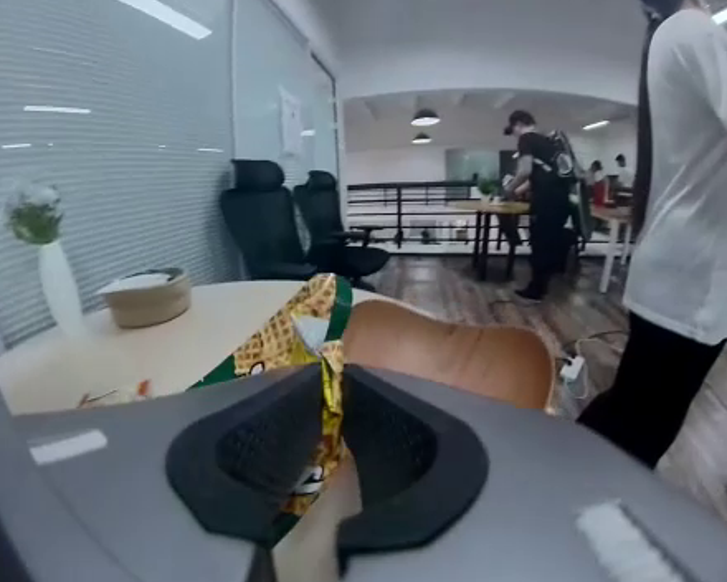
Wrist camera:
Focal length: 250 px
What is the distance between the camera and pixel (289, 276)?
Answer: 82.6 cm
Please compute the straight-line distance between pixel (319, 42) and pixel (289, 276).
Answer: 247.8 cm
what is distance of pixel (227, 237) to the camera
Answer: 108.4 cm
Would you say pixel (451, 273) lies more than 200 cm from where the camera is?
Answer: yes
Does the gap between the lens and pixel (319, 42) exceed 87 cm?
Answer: yes
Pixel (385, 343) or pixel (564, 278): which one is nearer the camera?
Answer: pixel (385, 343)
